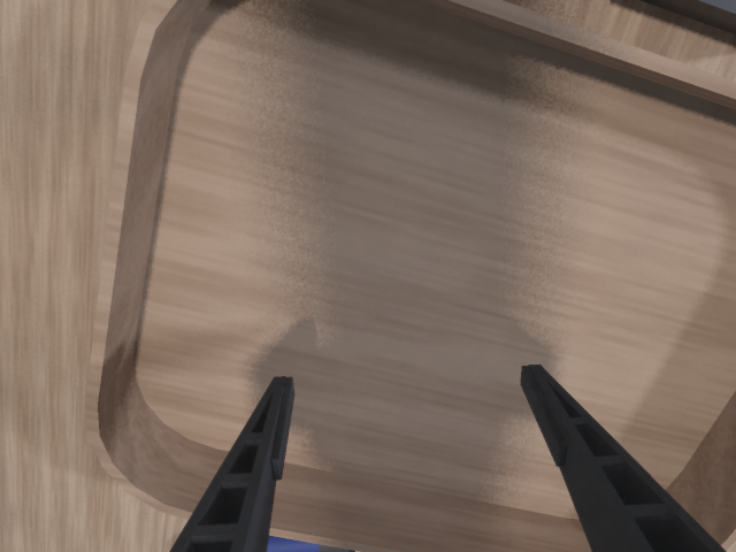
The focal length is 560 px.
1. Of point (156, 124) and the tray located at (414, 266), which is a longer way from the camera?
tray located at (414, 266)
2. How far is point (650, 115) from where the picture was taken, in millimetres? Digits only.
193
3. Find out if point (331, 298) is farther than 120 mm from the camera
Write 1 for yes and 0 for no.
1
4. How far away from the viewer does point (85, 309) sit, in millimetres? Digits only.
218
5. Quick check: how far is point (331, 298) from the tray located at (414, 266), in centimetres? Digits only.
3.4
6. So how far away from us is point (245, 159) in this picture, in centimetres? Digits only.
19.4
